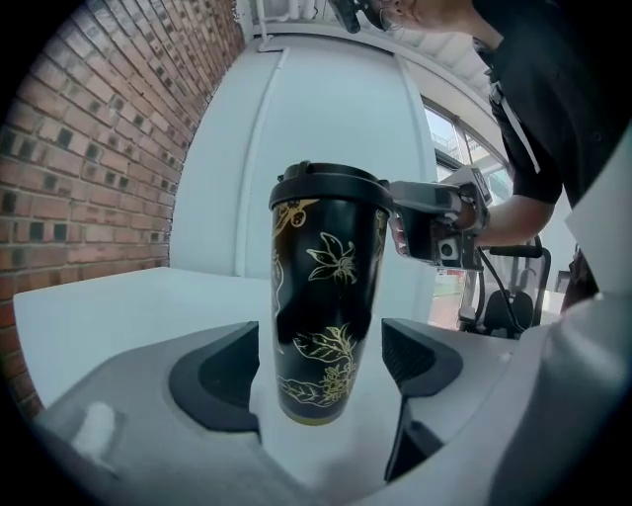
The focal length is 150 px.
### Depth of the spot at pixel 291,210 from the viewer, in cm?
7.2 cm

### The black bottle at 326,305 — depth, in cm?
7.0 cm

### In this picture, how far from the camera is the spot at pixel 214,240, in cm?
57.6 cm

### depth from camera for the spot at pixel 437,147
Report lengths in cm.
102.4 cm

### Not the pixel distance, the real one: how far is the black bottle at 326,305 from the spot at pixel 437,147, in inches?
70.2 in

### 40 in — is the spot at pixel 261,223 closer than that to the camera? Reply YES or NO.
YES

